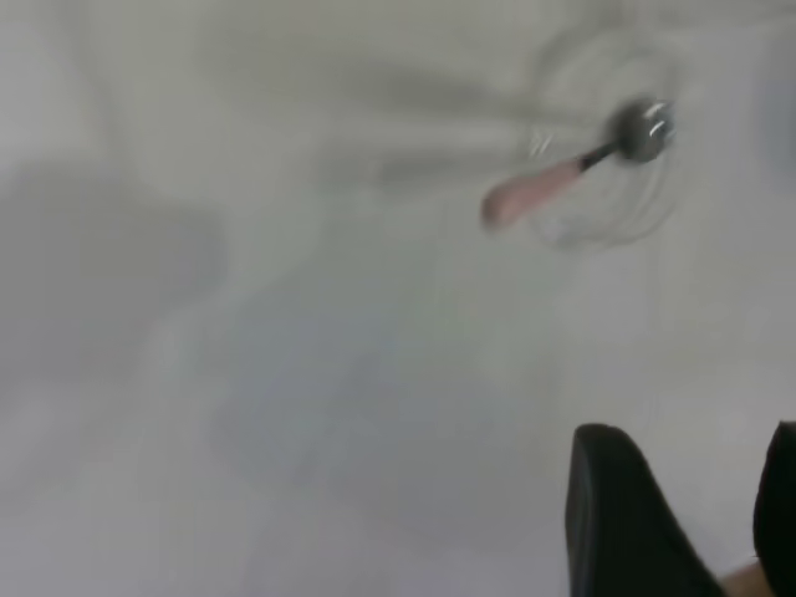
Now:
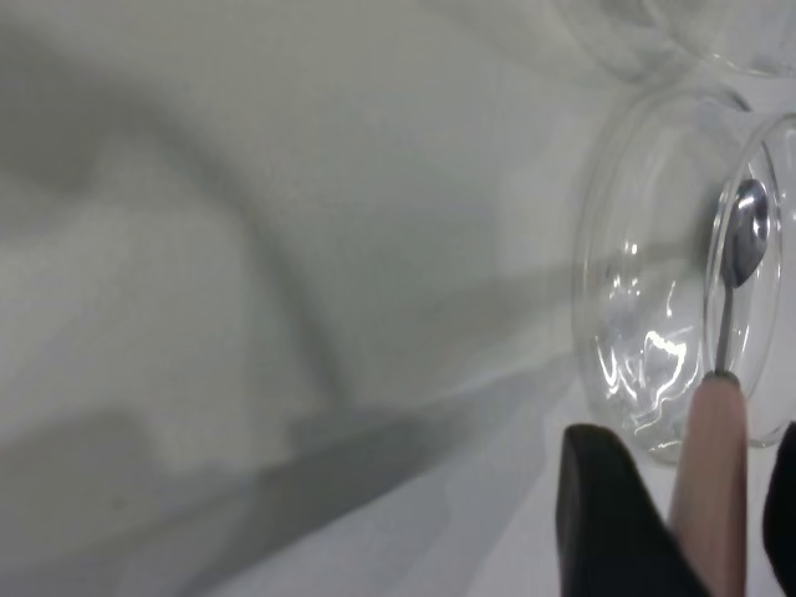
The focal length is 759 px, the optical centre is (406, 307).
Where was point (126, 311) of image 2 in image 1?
[301, 60]
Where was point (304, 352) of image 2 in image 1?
[367, 111]
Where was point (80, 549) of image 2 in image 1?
[264, 149]
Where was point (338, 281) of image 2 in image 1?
[389, 85]
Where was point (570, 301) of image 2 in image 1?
[513, 149]
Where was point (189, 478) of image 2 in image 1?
[308, 143]
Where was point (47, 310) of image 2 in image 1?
[275, 48]
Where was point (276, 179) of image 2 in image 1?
[372, 27]
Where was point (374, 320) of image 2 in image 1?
[403, 111]
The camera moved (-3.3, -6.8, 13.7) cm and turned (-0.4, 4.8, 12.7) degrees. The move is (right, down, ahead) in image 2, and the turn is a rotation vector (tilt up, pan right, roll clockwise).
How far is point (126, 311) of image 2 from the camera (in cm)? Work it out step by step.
Same point in image 1: (301, 60)
Lens distortion: small
Without the rotation = (301, 60) rotated by (0.4, -4.8, -12.7) degrees = (182, 86)
Shift in y = 86 − 311 = -225 px
Pixels from centre = 86 − 307 = -221 px
Depth = (focal length × move down − pixels from centre × move ahead) / shift = (759 × (-6.8) − (-221) × 13.7) / (-225) = (-5161.2 − (-3027.7)) / (-225) = -2133.5 / (-225) = 9.5 cm
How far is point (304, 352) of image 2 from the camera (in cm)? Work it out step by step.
Same point in image 1: (367, 111)
Lens distortion: small
Without the rotation = (367, 111) rotated by (0.4, -4.8, -12.7) degrees = (260, 124)
Shift in y = 124 − 352 = -228 px
Pixels from centre = 124 − 307 = -183 px
Depth = (focal length × move down − pixels from centre × move ahead) / shift = (759 × (-6.8) − (-183) × 13.7) / (-228) = (-5161.2 − (-2507.1)) / (-228) = -2654.1 / (-228) = 11.6 cm
